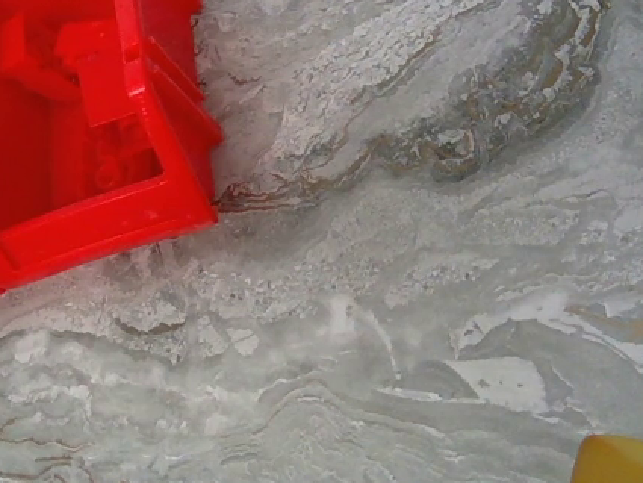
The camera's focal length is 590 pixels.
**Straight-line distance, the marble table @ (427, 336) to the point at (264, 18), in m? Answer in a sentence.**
From the marble table @ (427, 336) to the point at (264, 18) it is 0.190 metres.

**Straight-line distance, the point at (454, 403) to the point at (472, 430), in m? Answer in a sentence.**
From the point at (454, 403) to the point at (472, 430) it is 0.012 metres.

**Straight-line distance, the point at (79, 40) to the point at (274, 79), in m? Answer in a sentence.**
From the point at (79, 40) to the point at (274, 79) it is 0.107 metres.

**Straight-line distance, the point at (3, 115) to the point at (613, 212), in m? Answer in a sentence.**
From the point at (3, 115) to the point at (613, 212) it is 0.292 metres.

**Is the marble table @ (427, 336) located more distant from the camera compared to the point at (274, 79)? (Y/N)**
N

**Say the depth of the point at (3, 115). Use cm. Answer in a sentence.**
The point at (3, 115) lies at roughly 30.0 centimetres from the camera.

